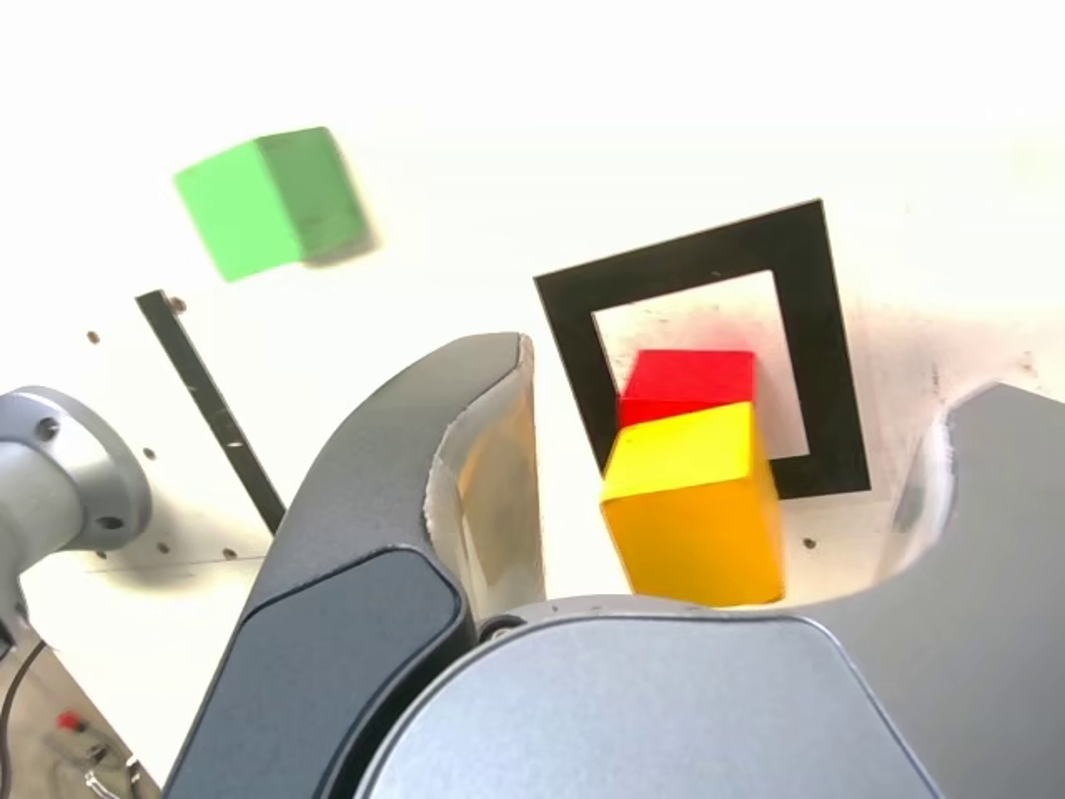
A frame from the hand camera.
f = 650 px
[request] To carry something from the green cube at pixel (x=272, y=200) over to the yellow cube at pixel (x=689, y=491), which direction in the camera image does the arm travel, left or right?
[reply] right
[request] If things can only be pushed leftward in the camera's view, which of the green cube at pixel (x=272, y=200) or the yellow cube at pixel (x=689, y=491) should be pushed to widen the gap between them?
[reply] the green cube
